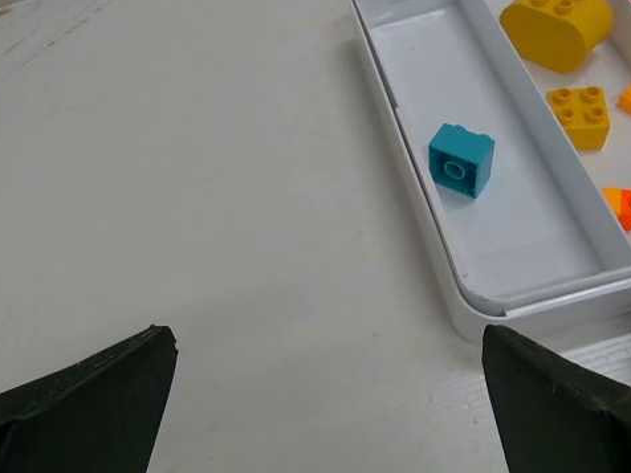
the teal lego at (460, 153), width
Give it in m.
0.036
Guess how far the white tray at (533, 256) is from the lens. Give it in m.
0.281
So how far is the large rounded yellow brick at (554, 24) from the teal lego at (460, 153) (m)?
0.115
